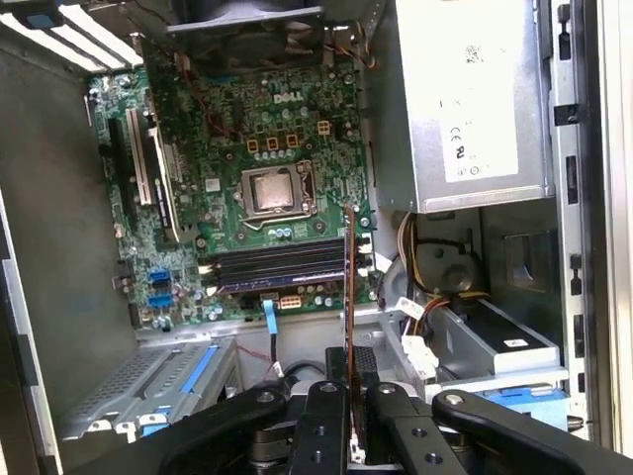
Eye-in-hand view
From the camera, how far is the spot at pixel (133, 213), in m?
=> approx. 0.368m
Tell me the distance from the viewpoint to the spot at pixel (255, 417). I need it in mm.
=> approx. 99mm
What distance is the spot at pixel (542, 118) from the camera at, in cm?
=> approx. 22.2cm
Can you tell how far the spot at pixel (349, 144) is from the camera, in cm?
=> approx. 36.5cm
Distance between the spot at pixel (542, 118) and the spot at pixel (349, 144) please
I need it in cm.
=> approx. 17.5cm
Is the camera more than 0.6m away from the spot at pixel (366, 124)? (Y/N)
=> N
